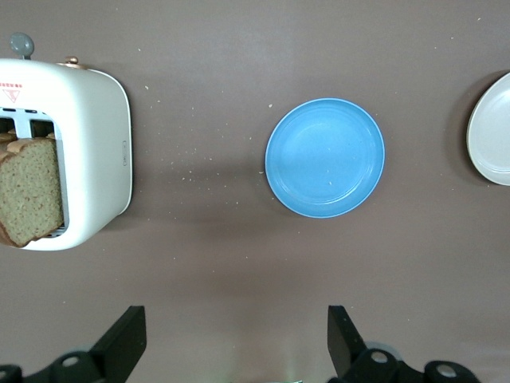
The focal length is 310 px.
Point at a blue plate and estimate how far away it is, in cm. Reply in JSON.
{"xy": [324, 153], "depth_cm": 52.0}
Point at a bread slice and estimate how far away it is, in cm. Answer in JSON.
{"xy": [30, 195], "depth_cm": 32.7}
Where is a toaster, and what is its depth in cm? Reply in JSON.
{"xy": [69, 100], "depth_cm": 33.4}
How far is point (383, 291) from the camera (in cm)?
61.1
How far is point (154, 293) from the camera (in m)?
0.59
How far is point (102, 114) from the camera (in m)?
0.39
